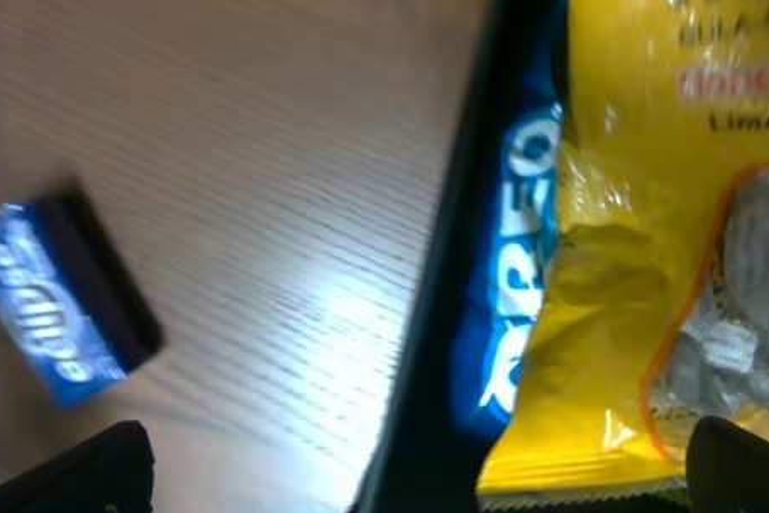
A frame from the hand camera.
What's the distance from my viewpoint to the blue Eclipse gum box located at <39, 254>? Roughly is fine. The depth is 20 cm.
